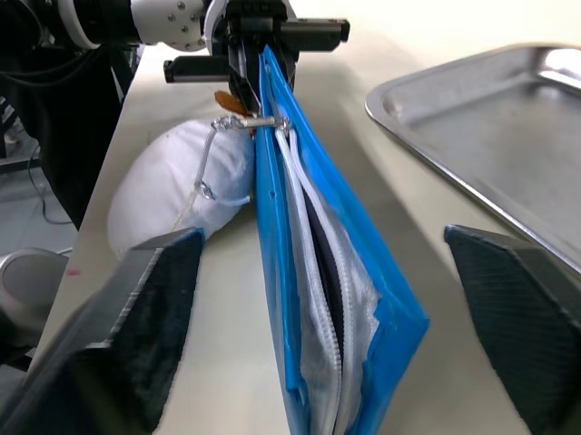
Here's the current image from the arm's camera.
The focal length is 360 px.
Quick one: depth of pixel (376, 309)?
Around 74 mm.
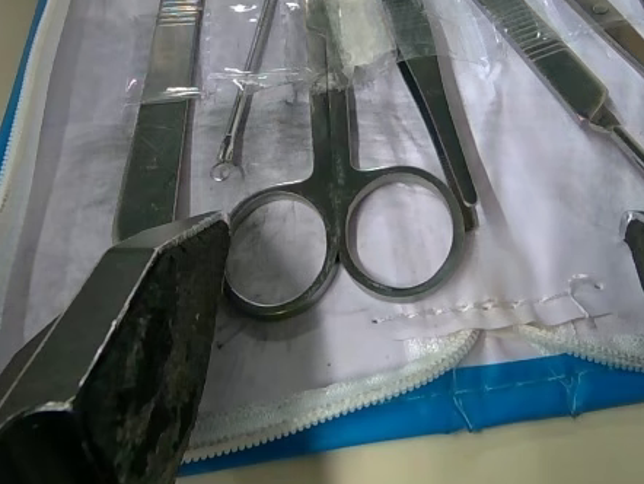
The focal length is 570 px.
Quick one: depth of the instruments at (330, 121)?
Around 110 mm.
